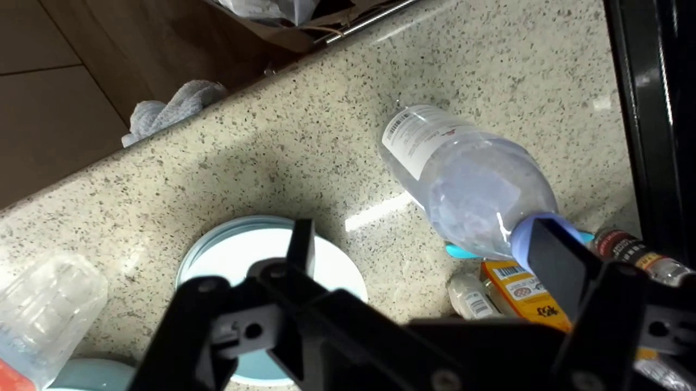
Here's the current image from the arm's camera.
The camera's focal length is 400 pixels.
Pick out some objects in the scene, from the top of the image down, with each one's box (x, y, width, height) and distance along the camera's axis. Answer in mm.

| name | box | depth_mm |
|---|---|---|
| gray cloth | [122, 80, 105, 68] | 469 |
| light blue plate | [446, 231, 148, 28] | 484 |
| yellow box | [481, 261, 90, 71] | 459 |

